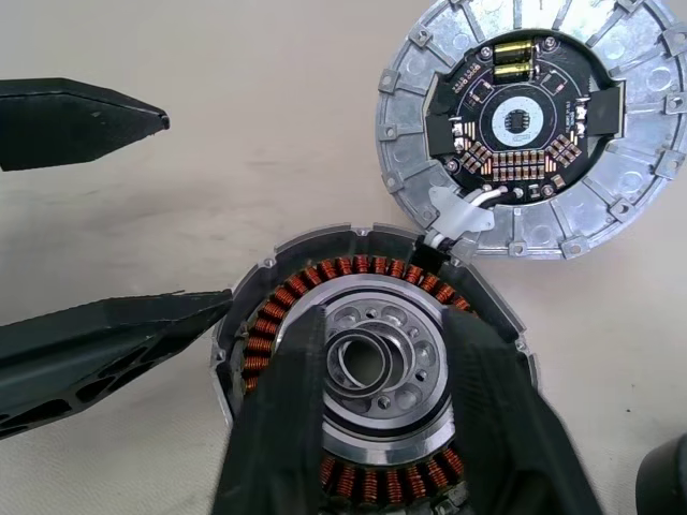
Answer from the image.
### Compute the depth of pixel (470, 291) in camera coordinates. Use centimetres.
13.8 cm.

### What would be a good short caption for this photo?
Opened electric motor between black gripper fingers

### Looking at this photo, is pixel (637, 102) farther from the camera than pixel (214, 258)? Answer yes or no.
No.

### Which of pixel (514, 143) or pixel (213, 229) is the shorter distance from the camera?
Pixel (514, 143).

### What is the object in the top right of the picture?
It is a round, silvery metal cover with a black circuit board in its centre.

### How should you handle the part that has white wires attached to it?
Gently, without pulling the wires

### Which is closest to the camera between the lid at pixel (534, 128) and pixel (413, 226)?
The lid at pixel (534, 128).

